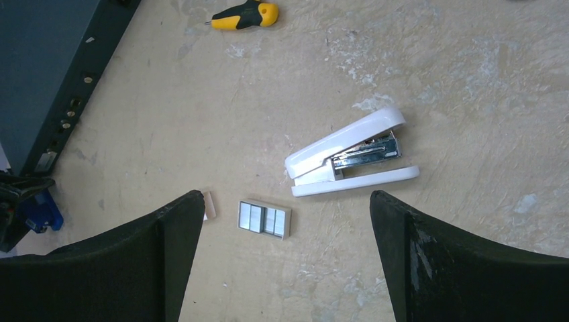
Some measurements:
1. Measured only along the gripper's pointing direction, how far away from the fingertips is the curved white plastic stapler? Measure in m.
0.072
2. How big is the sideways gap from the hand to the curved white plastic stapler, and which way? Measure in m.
0.058 right
